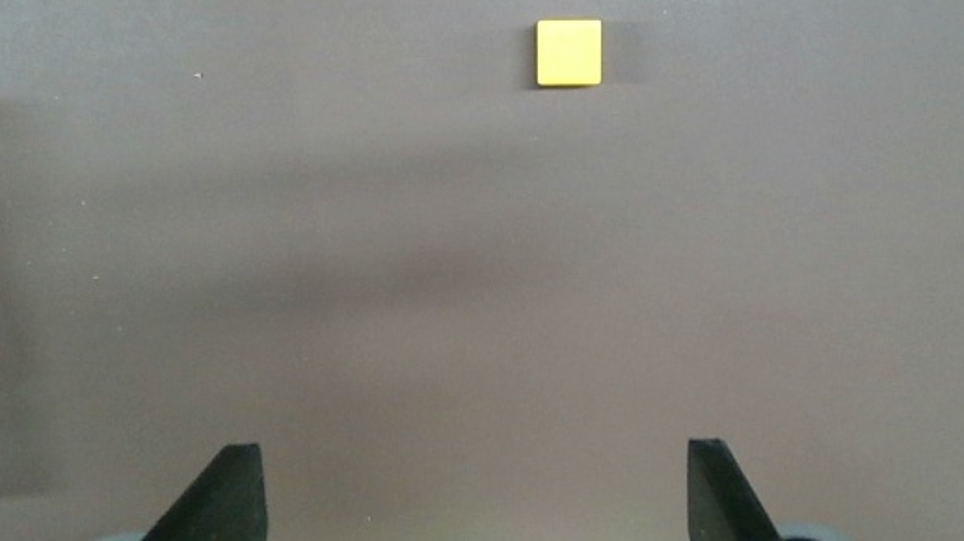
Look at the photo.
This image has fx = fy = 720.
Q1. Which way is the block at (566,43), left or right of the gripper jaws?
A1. Right, no doubt.

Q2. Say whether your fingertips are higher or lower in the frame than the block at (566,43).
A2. In the frame, the fingertips appear lower than the block at (566,43).

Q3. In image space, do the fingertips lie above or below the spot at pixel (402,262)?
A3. The fingertips appear below the spot at pixel (402,262) in the camera image.

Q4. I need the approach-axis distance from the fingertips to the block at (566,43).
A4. The block at (566,43): 41.6 cm.

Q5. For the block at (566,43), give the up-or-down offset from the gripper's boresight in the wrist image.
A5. Moving 12.7 cm up aligns it.

